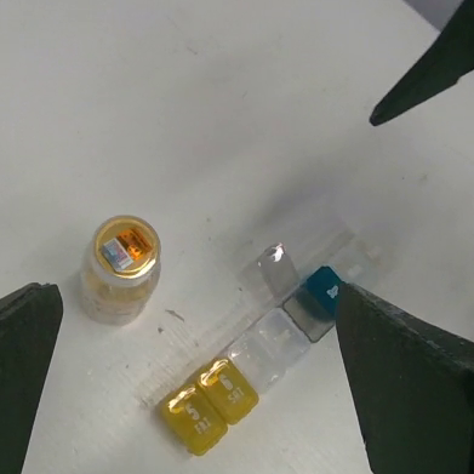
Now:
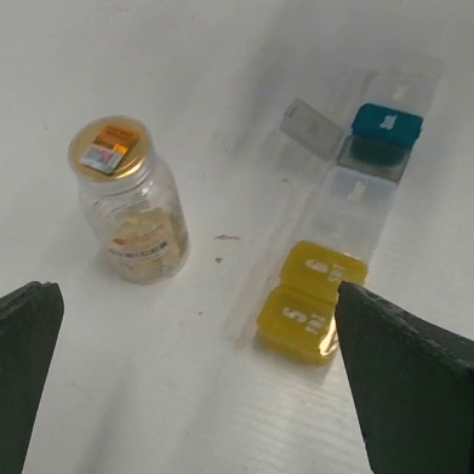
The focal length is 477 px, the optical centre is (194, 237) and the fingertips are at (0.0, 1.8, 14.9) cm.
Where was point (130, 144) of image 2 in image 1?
[142, 251]
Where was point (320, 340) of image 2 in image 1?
[199, 440]
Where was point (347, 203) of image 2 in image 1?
[271, 342]
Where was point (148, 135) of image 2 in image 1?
[158, 251]
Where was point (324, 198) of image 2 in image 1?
[258, 328]
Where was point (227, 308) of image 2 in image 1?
[148, 372]
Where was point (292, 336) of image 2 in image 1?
[182, 426]
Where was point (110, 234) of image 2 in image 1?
[96, 287]
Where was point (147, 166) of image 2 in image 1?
[144, 276]
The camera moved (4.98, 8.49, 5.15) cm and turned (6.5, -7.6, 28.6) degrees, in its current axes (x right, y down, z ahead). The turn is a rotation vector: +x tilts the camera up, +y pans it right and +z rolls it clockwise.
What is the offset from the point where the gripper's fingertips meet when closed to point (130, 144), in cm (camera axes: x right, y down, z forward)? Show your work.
In image 1: (142, 251)
Lens distortion: small
Corrected for the turn = (142, 251) rotated by (-6.5, 7.6, -28.6) degrees = (229, 311)
Parallax in y = 311 − 144 = 167 px
Pixels from centre = 311 − 237 = 74 px
Depth = (focal length × move down − pixels from centre × move ahead) / parallax = (477 × 8.49 − 74 × 5.15) / 167 = (4049.73 − 381.1) / 167 = 3668.63 / 167 = 22.0 cm
Right of the camera = (x − centre x) × depth / focal length = (130 − 194) × 22.0 / 477 = -3.0 cm
Down from the camera = (y − centre y) × depth / focal length = (144 − 237) × 22.0 / 477 = -4.3 cm
From the fingertips = (right, down, depth) − fingertips = (-3.0, -4.3, 22.0) − (0.0, 1.8, 14.9) = (-3.0, -6.1, 7.1) cm
Between the fingers? no
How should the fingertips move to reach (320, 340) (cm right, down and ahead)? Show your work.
In image 1: (199, 440)
Lens distortion: small
Corrected for the turn = (199, 440) rotated by (-6.5, 7.6, -28.6) degrees = (381, 465)
Parallax in y = 465 − 340 = 125 px
Pixels from centre = 465 − 237 = 228 px
Depth = (focal length × move down − pixels from centre × move ahead) / parallax = (477 × 8.49 − 228 × 5.15) / 125 = (4049.73 − 1174.2) / 125 = 2875.53 / 125 = 23.0 cm
Right of the camera = (x − centre x) × depth / focal length = (320 − 194) × 23.0 / 477 = 6.1 cm
Down from the camera = (y − centre y) × depth / focal length = (340 − 237) × 23.0 / 477 = 5.0 cm
From the fingertips = (right, down, depth) − fingertips = (6.1, 5.0, 23.0) − (0.0, 1.8, 14.9) = (6.1, 3.2, 8.1) cm
Between the fingers? no
